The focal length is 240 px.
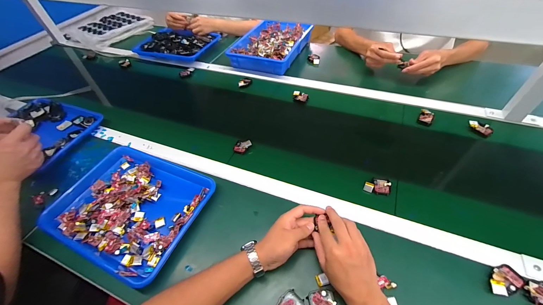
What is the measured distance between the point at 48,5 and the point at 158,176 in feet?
4.582

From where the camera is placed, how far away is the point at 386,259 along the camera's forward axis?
1.489ft

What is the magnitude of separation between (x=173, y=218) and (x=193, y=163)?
0.152 m

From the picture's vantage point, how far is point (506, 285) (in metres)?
0.386

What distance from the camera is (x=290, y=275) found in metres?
0.429

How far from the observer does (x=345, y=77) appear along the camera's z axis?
89.0 cm

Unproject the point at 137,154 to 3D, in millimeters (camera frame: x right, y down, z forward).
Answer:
(-362, 5, 634)

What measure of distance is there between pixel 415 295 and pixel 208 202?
16.93 inches

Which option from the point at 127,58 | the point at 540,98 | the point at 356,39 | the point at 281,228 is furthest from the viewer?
the point at 127,58

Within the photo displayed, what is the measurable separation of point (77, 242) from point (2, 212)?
0.499 ft

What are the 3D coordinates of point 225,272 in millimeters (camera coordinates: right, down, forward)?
(-75, 197, 386)

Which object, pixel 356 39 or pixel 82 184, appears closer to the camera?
pixel 82 184

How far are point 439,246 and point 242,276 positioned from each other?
1.205 ft

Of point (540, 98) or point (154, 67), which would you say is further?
point (154, 67)

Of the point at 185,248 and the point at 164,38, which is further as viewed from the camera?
the point at 164,38

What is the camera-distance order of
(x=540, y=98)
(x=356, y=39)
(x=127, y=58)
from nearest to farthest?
(x=540, y=98) < (x=356, y=39) < (x=127, y=58)

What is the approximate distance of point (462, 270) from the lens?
0.413m

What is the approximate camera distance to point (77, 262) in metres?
0.462

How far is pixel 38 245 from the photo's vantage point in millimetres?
496

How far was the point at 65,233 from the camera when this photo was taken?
480mm

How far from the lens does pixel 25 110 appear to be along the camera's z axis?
74.5 cm

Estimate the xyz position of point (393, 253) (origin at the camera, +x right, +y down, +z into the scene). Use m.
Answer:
(0.235, 0.196, 0.453)

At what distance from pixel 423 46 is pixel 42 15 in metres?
1.572
